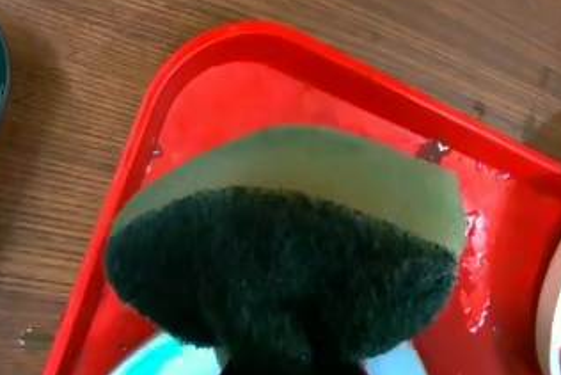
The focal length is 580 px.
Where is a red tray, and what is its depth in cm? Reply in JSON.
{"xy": [254, 77], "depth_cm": 23.6}
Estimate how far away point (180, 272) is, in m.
0.084
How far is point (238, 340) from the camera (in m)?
0.081
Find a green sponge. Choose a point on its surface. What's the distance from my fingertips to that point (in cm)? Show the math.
Where the fingertips would meet: pixel (291, 363), depth: about 9.5 cm
Green sponge: pixel (286, 246), depth: about 7.9 cm
Ahead = object depth - fingertip depth = 7.9 - 9.5 = -1.6 cm
Right of the fingertips: about -0.1 cm
Down from the fingertips: about -2.2 cm
Distance = sqrt(ahead^2 + right^2 + down^2) = sqrt((-1.6)^2 + (-0.1)^2 + (-2.2)^2) = 2.7 cm
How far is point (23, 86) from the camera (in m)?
0.202
